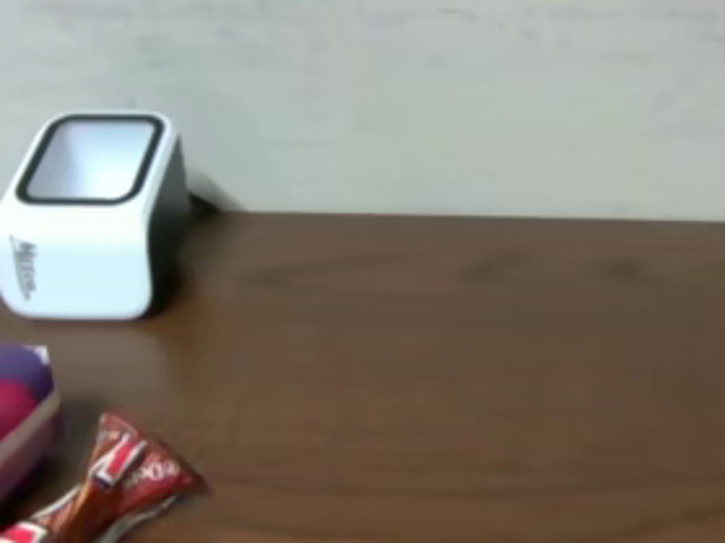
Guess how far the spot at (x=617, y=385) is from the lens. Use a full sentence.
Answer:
From the viewpoint of this photo, the spot at (x=617, y=385) is 0.414 metres away.
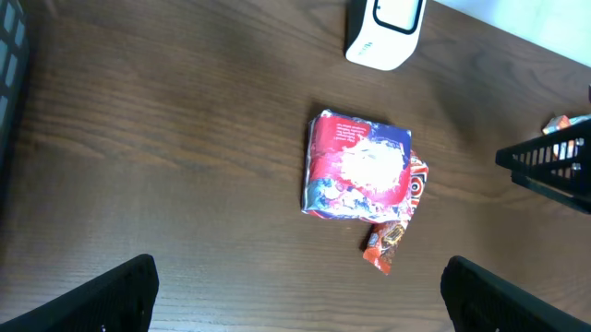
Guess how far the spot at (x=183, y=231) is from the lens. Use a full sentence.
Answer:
From the viewpoint of this photo, the spot at (x=183, y=231) is 0.324 metres away.
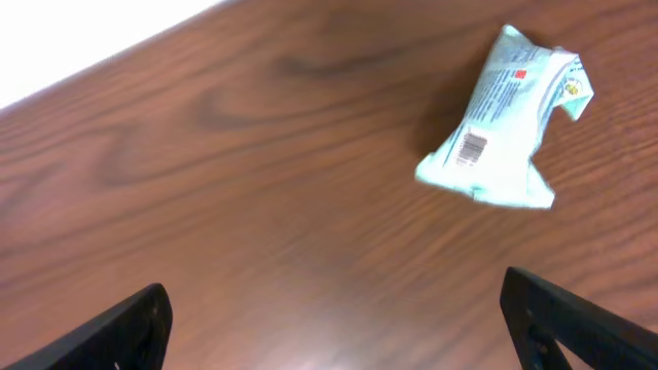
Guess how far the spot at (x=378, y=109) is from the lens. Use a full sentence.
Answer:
From the viewpoint of this photo, the spot at (x=378, y=109) is 0.246 metres away.
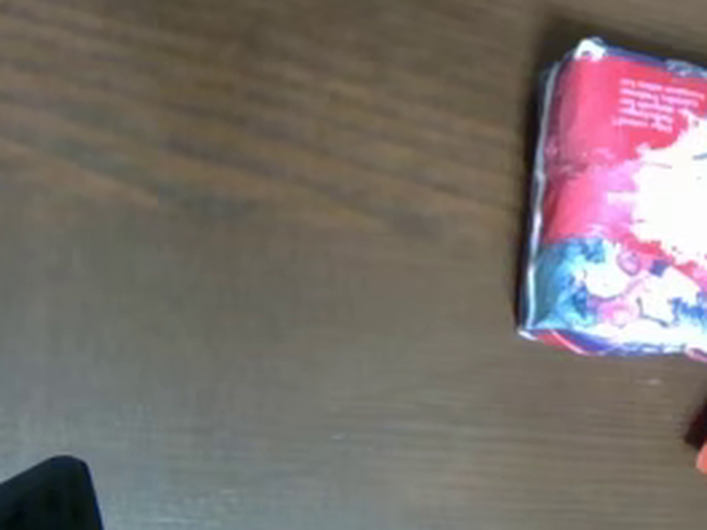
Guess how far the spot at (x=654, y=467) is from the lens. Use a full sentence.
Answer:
From the viewpoint of this photo, the spot at (x=654, y=467) is 0.381 metres away.
